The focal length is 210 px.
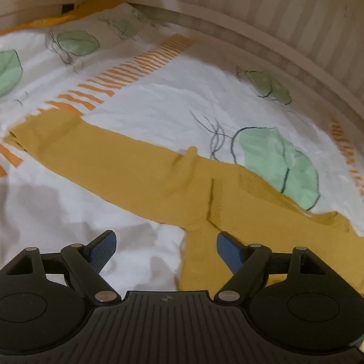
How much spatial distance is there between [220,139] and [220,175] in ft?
0.378

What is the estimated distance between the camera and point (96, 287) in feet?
0.202

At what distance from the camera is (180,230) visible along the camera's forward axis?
0.230m

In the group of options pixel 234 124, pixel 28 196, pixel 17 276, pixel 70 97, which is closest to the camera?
pixel 17 276

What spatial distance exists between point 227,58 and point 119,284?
2.953 ft

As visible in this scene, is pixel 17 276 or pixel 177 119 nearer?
pixel 17 276

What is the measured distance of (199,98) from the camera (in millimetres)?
476

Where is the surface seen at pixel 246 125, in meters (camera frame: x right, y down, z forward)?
(0.155, -0.133, 0.465)

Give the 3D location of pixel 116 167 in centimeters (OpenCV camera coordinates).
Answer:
(-8.2, -1.8, 25.5)

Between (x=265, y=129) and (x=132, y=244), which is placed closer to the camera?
(x=132, y=244)

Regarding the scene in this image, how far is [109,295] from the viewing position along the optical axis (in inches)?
2.30

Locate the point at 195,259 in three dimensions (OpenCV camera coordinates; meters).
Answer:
(0.014, 0.081, 0.207)

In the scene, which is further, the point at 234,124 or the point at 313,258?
the point at 234,124

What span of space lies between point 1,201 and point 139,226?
16.4 centimetres

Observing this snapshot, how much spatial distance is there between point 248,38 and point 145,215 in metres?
1.007

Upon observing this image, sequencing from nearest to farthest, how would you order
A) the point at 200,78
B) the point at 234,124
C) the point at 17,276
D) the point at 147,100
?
the point at 17,276
the point at 147,100
the point at 234,124
the point at 200,78

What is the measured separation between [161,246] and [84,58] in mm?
512

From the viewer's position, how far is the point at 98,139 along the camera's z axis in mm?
279

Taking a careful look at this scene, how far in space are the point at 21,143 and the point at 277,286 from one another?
0.996ft

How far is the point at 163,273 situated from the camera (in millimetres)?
191

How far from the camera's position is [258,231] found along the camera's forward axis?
26.1 cm

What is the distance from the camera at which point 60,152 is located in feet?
0.784

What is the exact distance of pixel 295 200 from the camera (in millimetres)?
343
